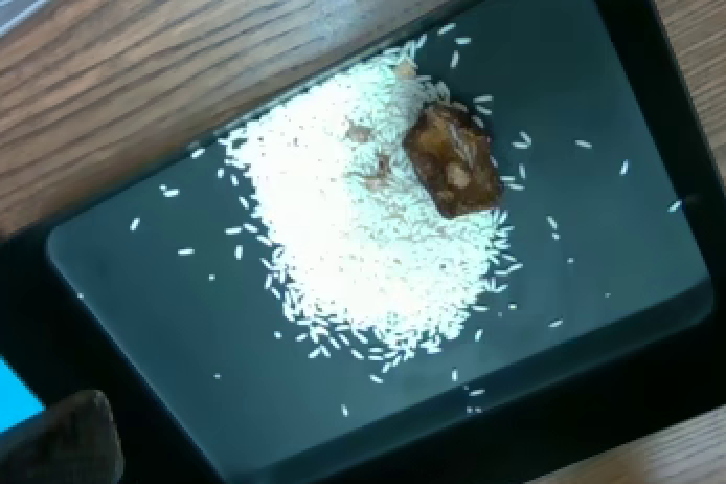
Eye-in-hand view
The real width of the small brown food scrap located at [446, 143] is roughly 2.9cm.
